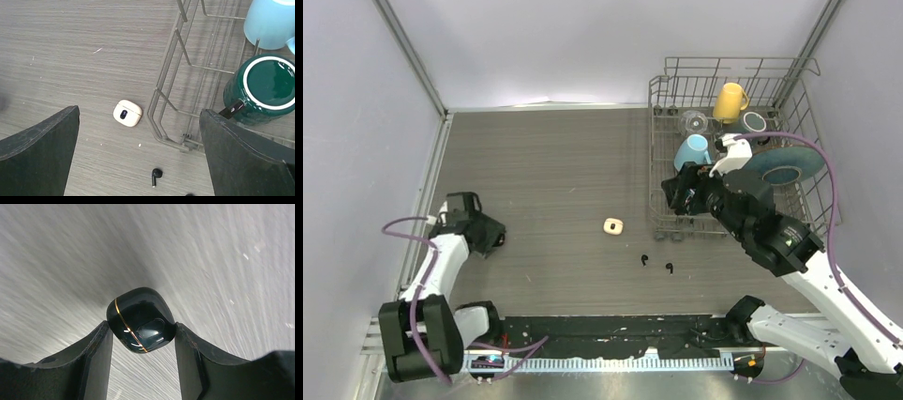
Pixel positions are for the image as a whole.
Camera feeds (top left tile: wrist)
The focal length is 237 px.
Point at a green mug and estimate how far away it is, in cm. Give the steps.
Position in the image: (264, 88)
Edges: (251, 58), (275, 118)
Apparent size = √((275 - 251)² + (118 - 58)²) = 65 px
Real size ≈ 8.1 cm
Depth = focal length · real size / apparent size = 237 · 8.1 / 65 = 29.5 cm
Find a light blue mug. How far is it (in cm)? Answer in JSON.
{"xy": [280, 7], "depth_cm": 30.5}
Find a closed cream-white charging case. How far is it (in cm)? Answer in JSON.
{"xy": [127, 112], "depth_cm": 44.7}
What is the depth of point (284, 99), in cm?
28.2
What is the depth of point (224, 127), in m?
0.107
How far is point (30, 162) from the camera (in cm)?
8.7
